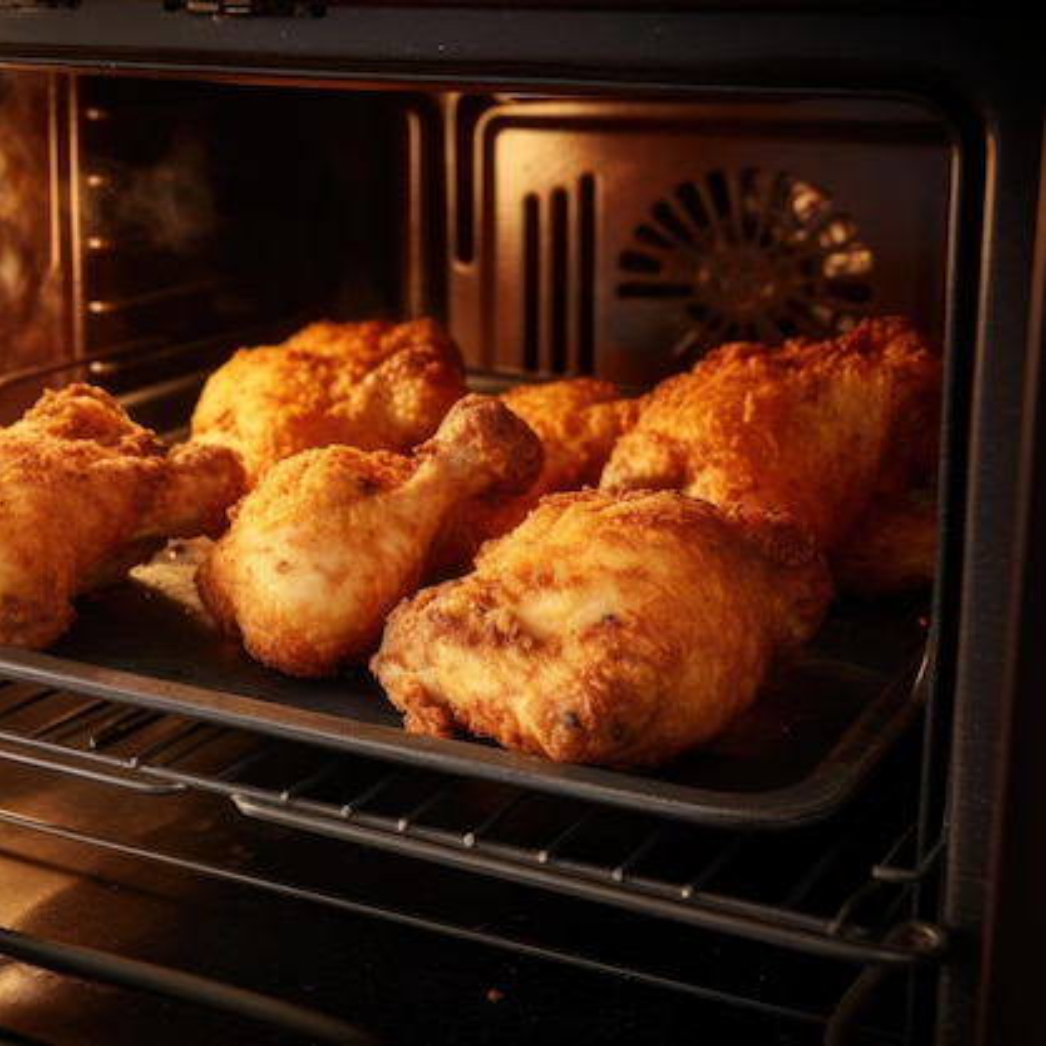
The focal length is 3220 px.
### What's the distance from my viewpoint to the oven rack at (337, 793)?
1) 1.078 m
2) 0.226 m
3) 2.355 m
4) 0.494 m
1) 1.078 m

### How far back from the lens is the metal baking tray?
1) 1.022 m
2) 0.711 m
3) 0.495 m
1) 1.022 m

### Is it the case that the golden brown chicken piece at (608, 628) is closer to the camera than the spot at (390, 252)?
1) No
2) Yes
2) Yes

### Based on this photo, what's the distance between the golden brown chicken piece at (608, 628) and the spot at (354, 61)?
1) 0.177 m
2) 0.061 m
3) 0.124 m
4) 0.087 m
1) 0.177 m

### what is distance of the spot at (869, 573) to the camera
1) 3.820 m
2) 1.089 m
3) 2.039 m
2) 1.089 m

